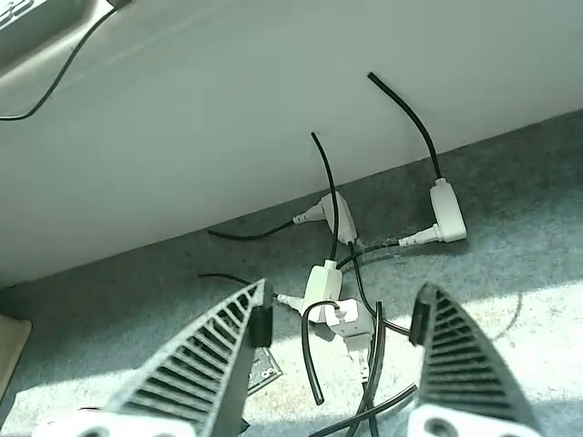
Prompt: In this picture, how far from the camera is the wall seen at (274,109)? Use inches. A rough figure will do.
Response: It's about 15 in away.

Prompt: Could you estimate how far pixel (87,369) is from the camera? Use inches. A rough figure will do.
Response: Looks like 20 in.

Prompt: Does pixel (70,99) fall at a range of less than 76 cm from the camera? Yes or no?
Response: Yes.

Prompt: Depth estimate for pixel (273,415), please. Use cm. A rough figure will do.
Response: I'd estimate 37 cm.

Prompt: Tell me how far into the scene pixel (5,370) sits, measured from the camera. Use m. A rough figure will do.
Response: Approximately 0.54 m.

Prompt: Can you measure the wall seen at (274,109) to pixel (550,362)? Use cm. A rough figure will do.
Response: Around 30 cm.

